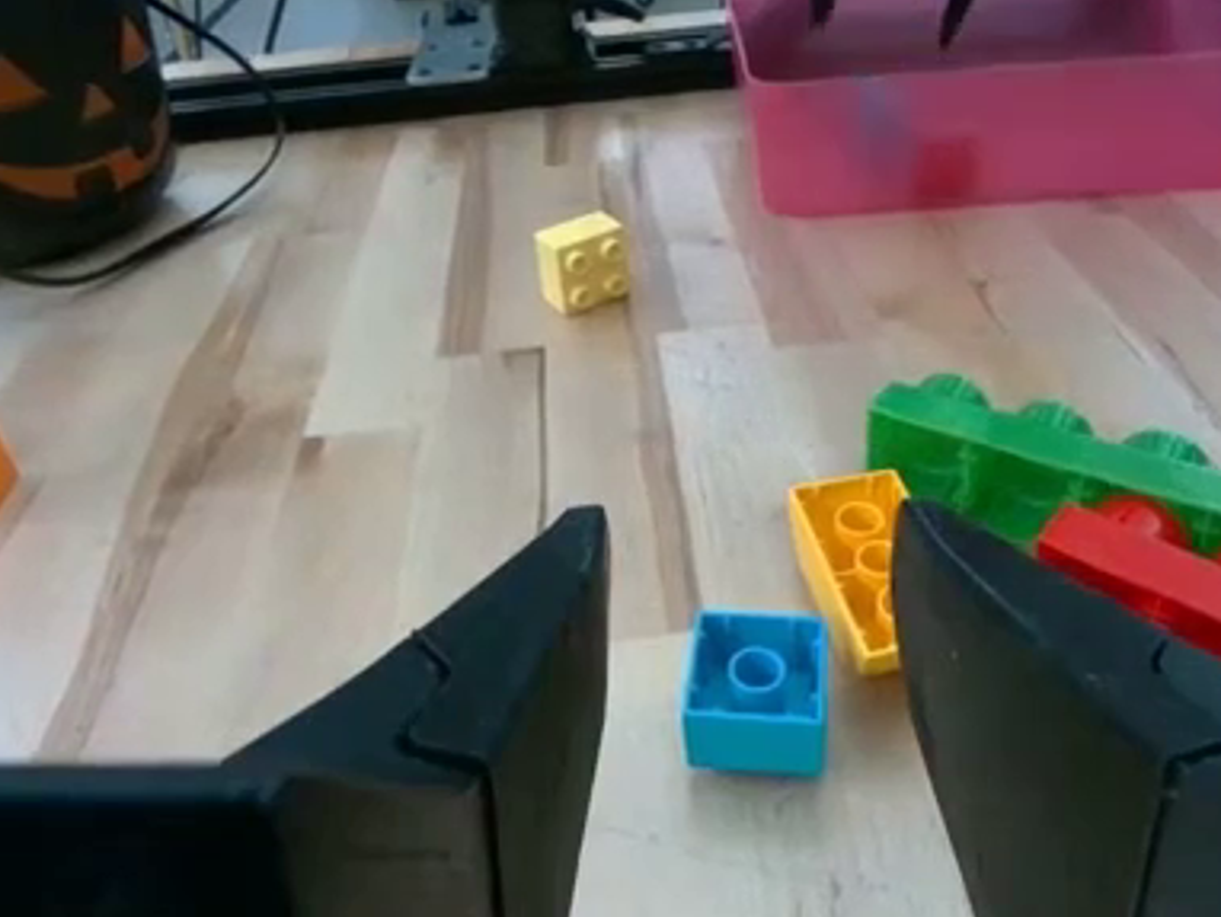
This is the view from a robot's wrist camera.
Could you tell me the width of the small blue brick at (x=752, y=691)? [m] Return JSON. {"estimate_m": 0.033}
Which is the closer of the two, the red brick at (x=1184, y=583) or the green brick at (x=1104, y=464)? Return JSON. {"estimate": "red brick"}
Can you tell me which is farther away, the orange-yellow brick at (x=848, y=563) or the small blue brick at (x=752, y=691)? Return JSON. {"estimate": "orange-yellow brick"}
